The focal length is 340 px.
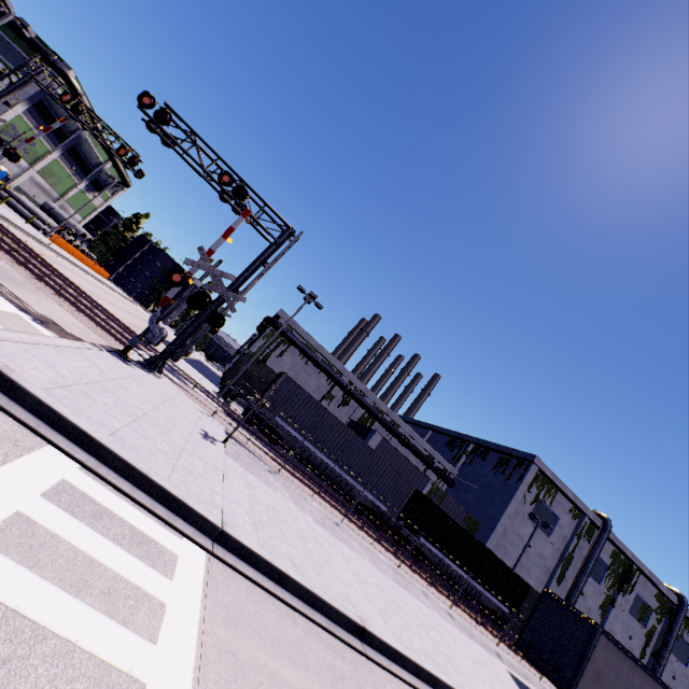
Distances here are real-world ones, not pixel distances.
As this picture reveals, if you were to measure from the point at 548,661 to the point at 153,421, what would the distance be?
1782 cm

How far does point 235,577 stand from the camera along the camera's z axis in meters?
5.53

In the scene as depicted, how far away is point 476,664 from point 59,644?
1347 centimetres

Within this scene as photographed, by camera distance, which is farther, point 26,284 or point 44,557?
point 26,284

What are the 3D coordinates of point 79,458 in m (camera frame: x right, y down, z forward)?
(-3.93, 1.68, 5.10)

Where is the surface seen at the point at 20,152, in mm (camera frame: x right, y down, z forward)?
(-36477, -21668, 38844)

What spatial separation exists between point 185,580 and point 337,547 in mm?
7807

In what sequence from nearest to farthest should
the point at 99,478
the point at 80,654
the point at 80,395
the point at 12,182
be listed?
the point at 80,654
the point at 99,478
the point at 80,395
the point at 12,182

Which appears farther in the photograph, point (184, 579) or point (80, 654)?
point (184, 579)

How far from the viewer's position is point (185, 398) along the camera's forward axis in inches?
576

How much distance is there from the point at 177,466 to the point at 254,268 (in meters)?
10.5

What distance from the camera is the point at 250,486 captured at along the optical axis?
993cm

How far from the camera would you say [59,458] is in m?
4.88

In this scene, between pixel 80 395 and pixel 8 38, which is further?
pixel 8 38

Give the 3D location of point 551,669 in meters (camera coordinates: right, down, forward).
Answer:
(8.24, 12.91, 13.70)

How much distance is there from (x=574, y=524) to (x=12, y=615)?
50.3m

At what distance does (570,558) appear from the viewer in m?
38.2

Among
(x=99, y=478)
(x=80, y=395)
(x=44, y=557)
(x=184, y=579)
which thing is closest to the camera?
(x=44, y=557)

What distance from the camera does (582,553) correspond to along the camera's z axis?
130ft

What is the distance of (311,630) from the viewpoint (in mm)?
5863

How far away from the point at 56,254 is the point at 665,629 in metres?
80.9

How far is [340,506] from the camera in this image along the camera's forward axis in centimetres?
2042

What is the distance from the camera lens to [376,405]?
1684 inches
